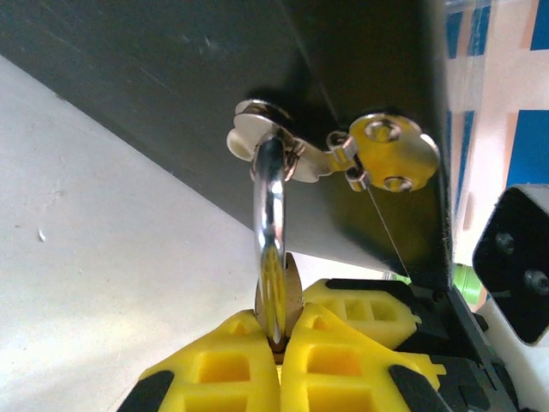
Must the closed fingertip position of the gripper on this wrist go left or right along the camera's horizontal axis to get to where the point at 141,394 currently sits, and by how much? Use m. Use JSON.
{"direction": "left", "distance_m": 0.024}

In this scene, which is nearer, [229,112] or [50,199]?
[229,112]

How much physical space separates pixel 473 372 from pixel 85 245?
0.134 m

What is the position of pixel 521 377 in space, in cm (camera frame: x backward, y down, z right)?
(-13.1, 6.8, 9.6)

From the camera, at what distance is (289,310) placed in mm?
85

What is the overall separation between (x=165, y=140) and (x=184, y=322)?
8.3 cm

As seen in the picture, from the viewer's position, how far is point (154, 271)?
0.119m

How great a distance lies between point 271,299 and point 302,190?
30mm

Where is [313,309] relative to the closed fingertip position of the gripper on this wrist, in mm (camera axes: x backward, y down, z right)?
(7, -8, 8)

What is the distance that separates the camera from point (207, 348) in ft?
0.235

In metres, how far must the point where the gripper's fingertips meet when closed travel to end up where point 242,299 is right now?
0.078

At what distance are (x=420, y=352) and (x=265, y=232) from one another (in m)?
0.111

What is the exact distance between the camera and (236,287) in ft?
0.532

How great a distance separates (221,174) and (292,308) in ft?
0.136

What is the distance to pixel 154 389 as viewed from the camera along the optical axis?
0.188ft

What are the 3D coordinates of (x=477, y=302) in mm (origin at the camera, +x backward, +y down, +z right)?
(-424, 125, 256)

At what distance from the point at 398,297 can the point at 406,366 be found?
8.4 cm

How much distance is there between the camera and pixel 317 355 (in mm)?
71

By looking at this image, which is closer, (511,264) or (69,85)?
(69,85)

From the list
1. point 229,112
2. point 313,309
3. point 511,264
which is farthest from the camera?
point 511,264

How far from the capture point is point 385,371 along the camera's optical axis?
6.2cm

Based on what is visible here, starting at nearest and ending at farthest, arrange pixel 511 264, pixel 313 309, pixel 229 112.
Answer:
pixel 229 112
pixel 313 309
pixel 511 264

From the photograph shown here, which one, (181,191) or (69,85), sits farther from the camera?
(181,191)

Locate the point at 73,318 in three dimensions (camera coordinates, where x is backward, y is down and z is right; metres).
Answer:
(-0.096, 0.033, -0.058)

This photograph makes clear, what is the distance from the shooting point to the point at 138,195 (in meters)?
0.109

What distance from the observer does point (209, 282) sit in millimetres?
145

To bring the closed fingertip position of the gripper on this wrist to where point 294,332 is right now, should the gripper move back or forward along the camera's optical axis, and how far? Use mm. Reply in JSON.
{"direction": "back", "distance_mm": 17}
